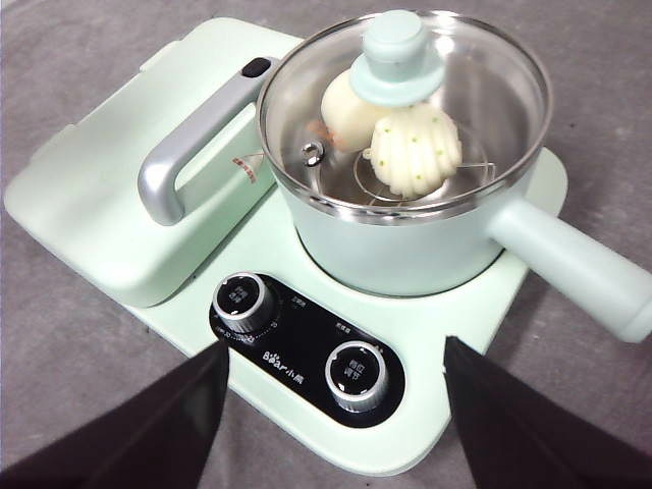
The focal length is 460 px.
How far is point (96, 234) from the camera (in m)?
0.304
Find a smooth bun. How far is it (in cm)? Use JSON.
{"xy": [345, 110], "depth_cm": 28.9}
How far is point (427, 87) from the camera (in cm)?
22.8
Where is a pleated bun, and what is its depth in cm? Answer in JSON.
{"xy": [416, 151], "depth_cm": 26.1}
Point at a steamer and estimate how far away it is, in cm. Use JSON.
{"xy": [408, 238], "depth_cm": 22.8}
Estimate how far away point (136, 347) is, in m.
0.353
